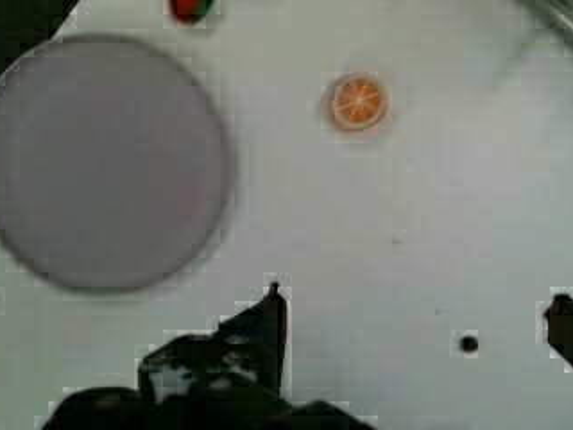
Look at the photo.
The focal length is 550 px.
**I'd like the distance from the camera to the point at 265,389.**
10.0 cm.

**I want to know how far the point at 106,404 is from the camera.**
9.3 cm.

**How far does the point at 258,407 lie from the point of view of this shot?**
9.2 cm.

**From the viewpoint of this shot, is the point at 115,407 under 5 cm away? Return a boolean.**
False

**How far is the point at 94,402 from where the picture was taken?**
9.4 cm.

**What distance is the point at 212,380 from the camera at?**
10.2 cm.

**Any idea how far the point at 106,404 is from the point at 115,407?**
0.2 cm.

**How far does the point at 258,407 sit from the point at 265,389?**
0.8 cm.

